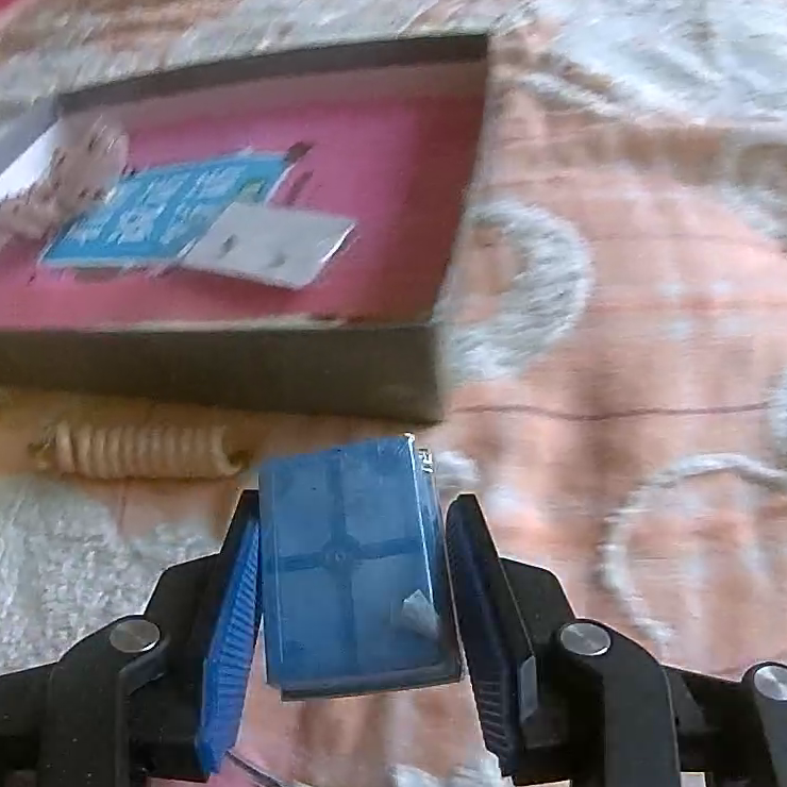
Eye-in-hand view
> Planning a pinch grasp on the small blue plastic box: how wide is it in centimeters? Answer in JSON.
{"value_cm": 2.9}
> What distance is the small blue plastic box from the camera at in centimeters? Answer in JSON.
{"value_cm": 10.1}
